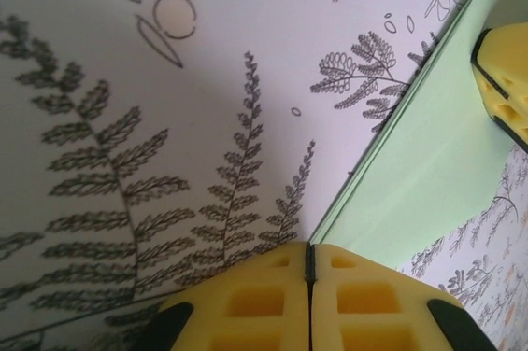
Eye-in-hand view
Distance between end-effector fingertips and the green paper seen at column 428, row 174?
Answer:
6.4 centimeters.
